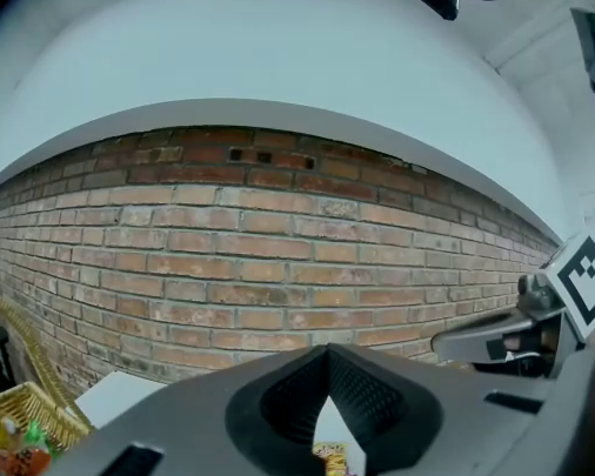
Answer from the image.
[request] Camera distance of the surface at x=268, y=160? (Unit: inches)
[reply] 17.9
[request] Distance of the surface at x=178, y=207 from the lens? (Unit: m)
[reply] 0.421
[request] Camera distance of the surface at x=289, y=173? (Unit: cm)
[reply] 45.7
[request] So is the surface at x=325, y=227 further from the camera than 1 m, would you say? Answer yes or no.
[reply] No
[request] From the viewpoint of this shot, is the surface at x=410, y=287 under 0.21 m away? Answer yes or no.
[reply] No
